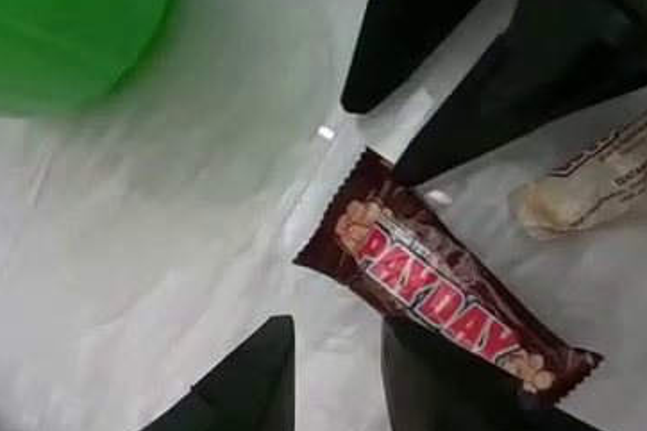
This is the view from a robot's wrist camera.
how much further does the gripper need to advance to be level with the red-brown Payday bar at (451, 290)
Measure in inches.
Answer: Counting only the direction the gripper points, the red-brown Payday bar at (451, 290) is ahead of the jaw tips by 3.1 inches.
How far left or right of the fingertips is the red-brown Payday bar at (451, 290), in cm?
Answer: To line the gripper up with the red-brown Payday bar at (451, 290), it needs to move 4.4 centimeters to the right.
